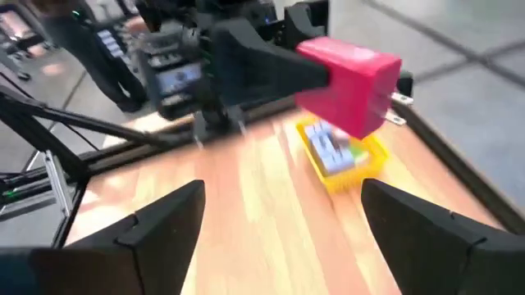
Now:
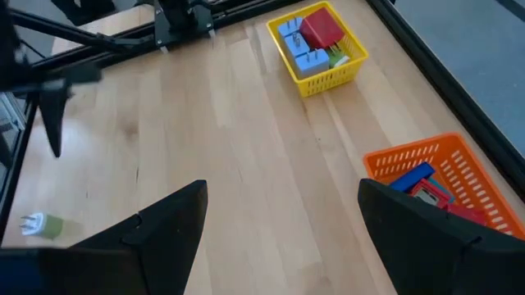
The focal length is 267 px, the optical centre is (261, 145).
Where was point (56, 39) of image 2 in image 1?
[106, 136]
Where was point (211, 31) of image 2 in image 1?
[242, 128]
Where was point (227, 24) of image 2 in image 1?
[256, 122]
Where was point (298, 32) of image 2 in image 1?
[323, 134]
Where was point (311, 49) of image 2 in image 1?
[336, 151]
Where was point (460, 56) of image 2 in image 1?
[484, 137]
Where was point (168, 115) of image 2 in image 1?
hidden
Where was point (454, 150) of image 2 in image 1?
hidden
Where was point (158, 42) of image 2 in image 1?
[195, 137]
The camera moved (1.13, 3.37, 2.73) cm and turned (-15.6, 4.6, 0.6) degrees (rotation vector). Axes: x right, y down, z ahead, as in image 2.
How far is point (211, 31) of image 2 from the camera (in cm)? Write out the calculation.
In image 1: (242, 128)
Lens distortion: small
Corrected for the turn = (242, 128) rotated by (15.6, -4.6, -0.6) degrees = (218, 52)
Parallax in y = 52 - 31 = 21 px
Pixels from centre = 52 - 145 = -93 px
Depth = (focal length * move down - pixels from centre * move ahead) / parallax = (267 * 3.37 - (-93) * 2.73) / 21 = (899.79 - (-253.89)) / 21 = 1153.68 / 21 = 54.9 cm
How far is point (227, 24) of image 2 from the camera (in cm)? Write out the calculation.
In image 1: (256, 122)
Lens distortion: small
Corrected for the turn = (256, 122) rotated by (15.6, -4.6, -0.6) degrees = (233, 45)
Parallax in y = 45 - 24 = 21 px
Pixels from centre = 45 - 145 = -100 px
Depth = (focal length * move down - pixels from centre * move ahead) / parallax = (267 * 3.37 - (-100) * 2.73) / 21 = (899.79 - (-273)) / 21 = 1172.79 / 21 = 55.8 cm
